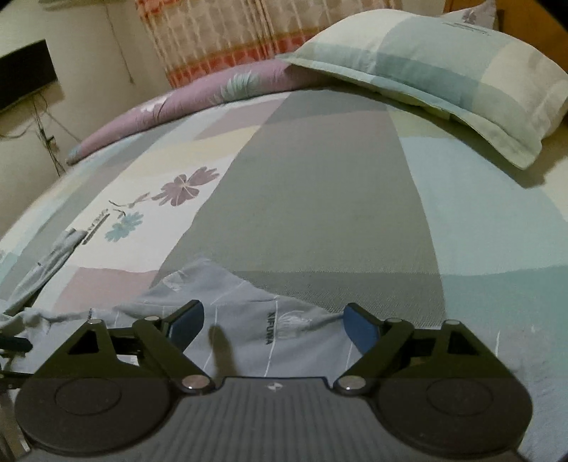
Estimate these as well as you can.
How far off is the pillow seen at <444, 68> from whoever took this picture (metres)? Tell me briefly. -> 0.269 m.
The spot at <485, 305> and the curtain seen at <220, 36>: which one is nearer to the camera? Tell me briefly. -> The spot at <485, 305> is nearer the lens.
For this image, is the camera closer to the spot at <297, 198> or not, when compared with the spot at <358, 274>? -> nope
Tell me: the spot at <429, 269> or the spot at <180, 233>, which is nearer the camera? Tell me briefly. -> The spot at <429, 269>, it seems.
Tell me the distance from the viewpoint to the spot at <274, 122>. [metres] Tell me briefly. -> Maybe 0.478 m.
depth from camera for the spot at <340, 372>
[metres] Tell me briefly. -> Somewhere near 0.129 m.
For the log: distance between the curtain seen at <220, 36> and the pillow seen at <444, 68> (metres)? Tell me briefly. -> The distance is about 2.333 m.
